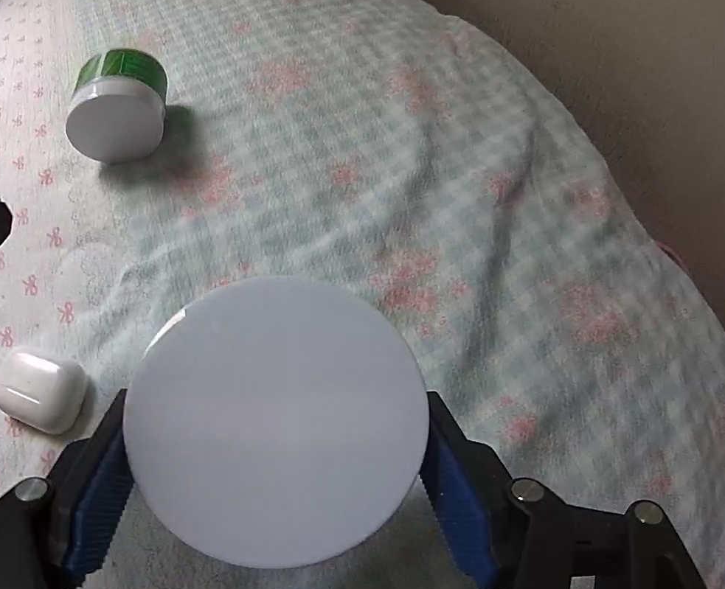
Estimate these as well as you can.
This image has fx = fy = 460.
Operator: Is the surface at (436, 21) out past 300mm from the camera? Yes or no?
Robot: yes
Operator: Compared with the surface at (567, 161), is the white-lidded jar at (275, 421) farther from the camera? Yes or no?
Robot: no
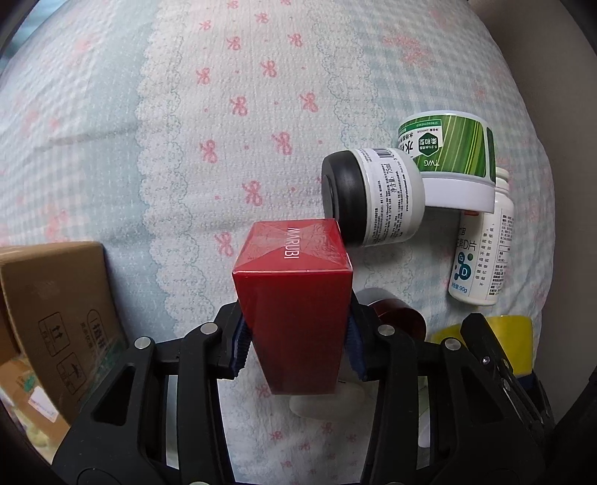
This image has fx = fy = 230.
Operator: Is the green-labelled white jar at (452, 157) out past 60mm from the camera? Yes or no?
Robot: yes
Operator: Compared with the white pill bottle at (481, 257), is the black-lidded white jar at (369, 196) farther from the camera? Yes or no?
Robot: no
